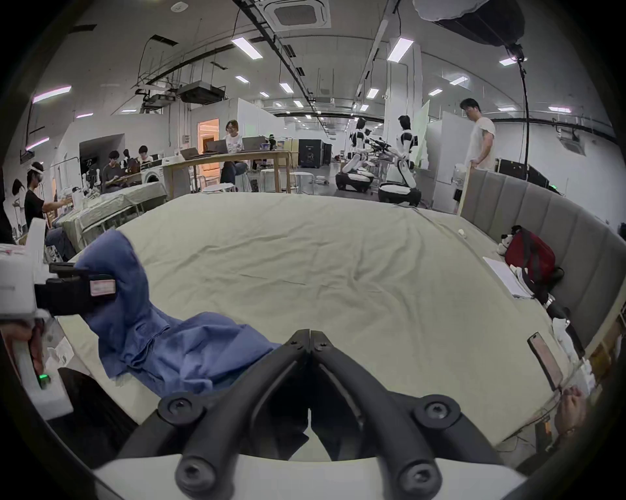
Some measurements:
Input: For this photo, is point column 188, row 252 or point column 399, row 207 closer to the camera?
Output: point column 188, row 252
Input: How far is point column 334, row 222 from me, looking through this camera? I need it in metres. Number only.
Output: 0.69
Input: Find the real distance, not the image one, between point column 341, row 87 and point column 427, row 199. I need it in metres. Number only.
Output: 7.20
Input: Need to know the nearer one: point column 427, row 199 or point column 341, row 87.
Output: point column 427, row 199
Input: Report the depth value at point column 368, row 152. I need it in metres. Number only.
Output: 3.17
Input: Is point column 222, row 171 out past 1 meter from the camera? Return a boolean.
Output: True
